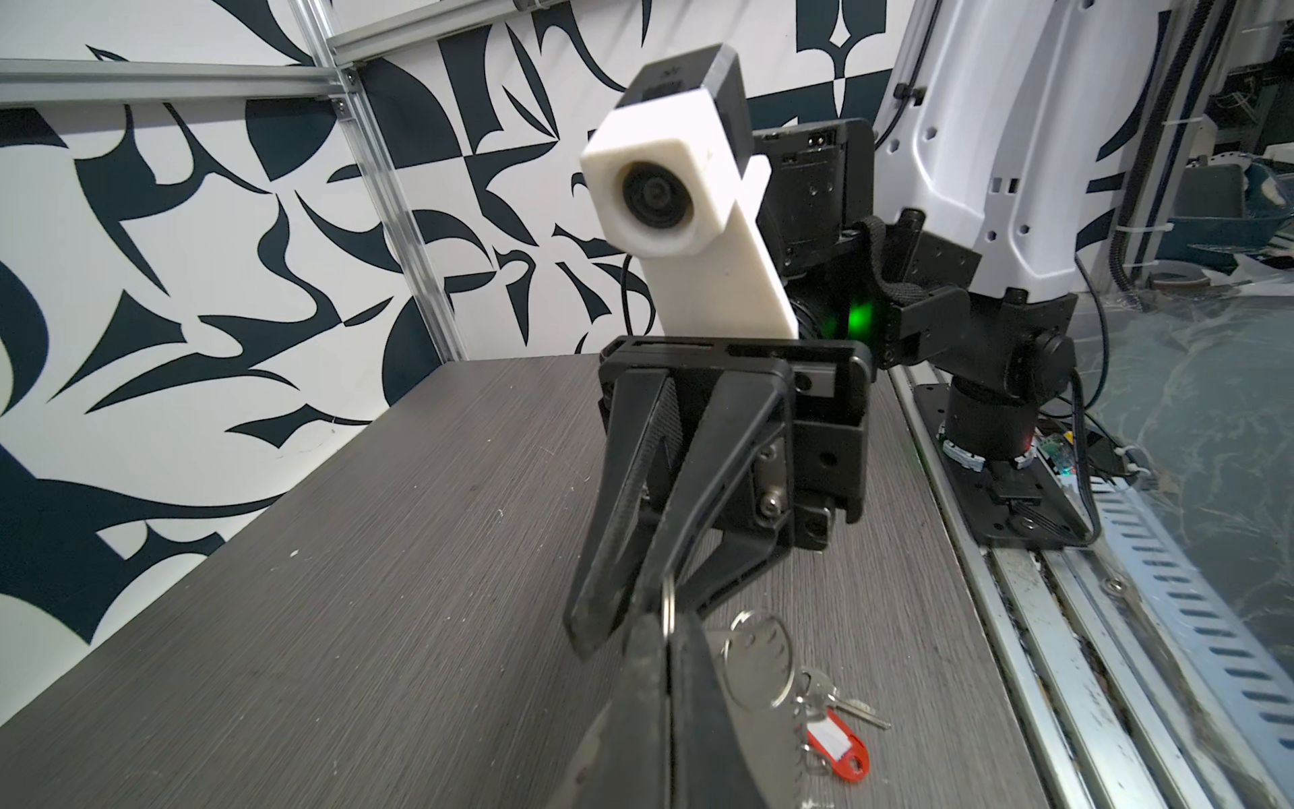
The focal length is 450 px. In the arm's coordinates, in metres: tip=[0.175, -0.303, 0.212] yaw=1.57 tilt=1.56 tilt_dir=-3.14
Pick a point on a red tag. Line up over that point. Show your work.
Red tag: pixel (833, 739)
Spot straight below the gripper: below the picture
Offset right in the picture ≈ 0.058 m
Offset up in the picture ≈ 0.074 m
Picture right, in the arm's axes = (cos(yaw), sin(yaw)) = (cos(1.57), sin(1.57)) = (0.001, 1.000)
Picture up, in the arm's axes = (-sin(yaw), cos(yaw)) = (-1.000, 0.001)
Move = offset right × picture right + offset up × picture up = 0.058 × (0.001, 1.000) + 0.074 × (-1.000, 0.001) = (-0.074, 0.058) m
Target = tip + move = (0.175, -0.303) + (-0.074, 0.058) = (0.101, -0.245) m
Distance to move = √((-0.074)² + 0.058²) = 0.094 m
Lined up already (within 0.02 m)? 0.094 ≥ 0.02, so no
